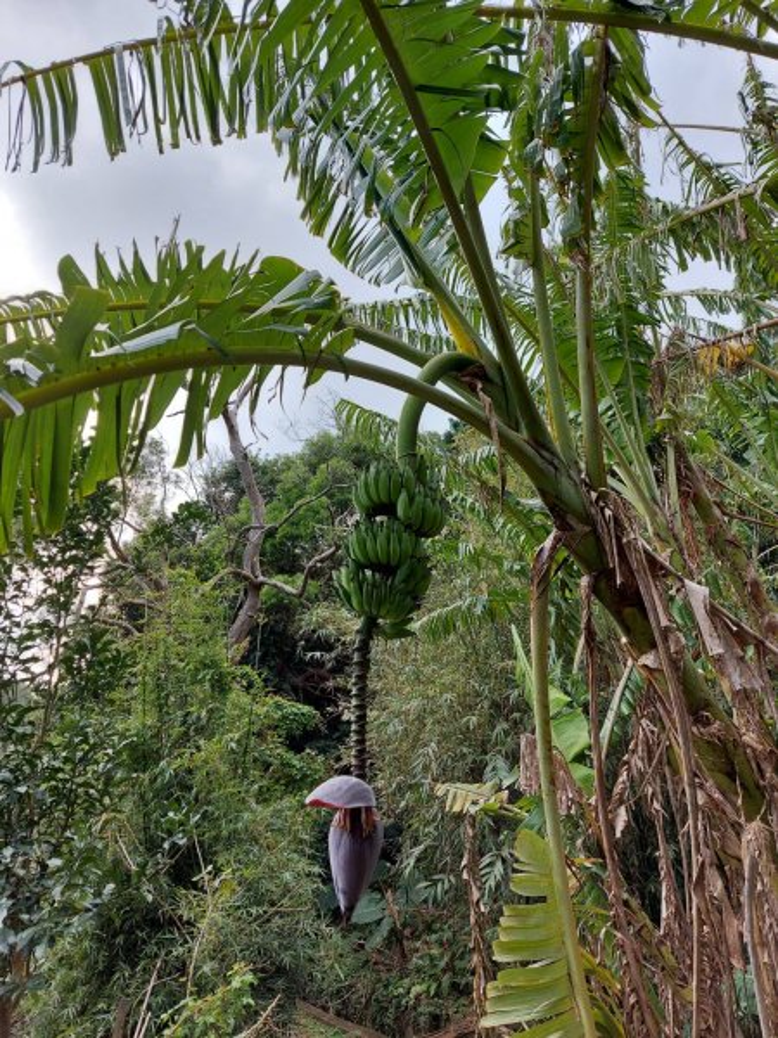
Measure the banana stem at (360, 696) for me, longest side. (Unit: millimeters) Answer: It's 325 mm long.
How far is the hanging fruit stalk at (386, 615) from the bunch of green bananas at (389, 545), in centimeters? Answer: Roughly 15 cm.
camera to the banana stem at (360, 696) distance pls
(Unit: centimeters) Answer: The depth is 192 cm.
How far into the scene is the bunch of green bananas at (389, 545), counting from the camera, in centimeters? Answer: That's 205 cm.
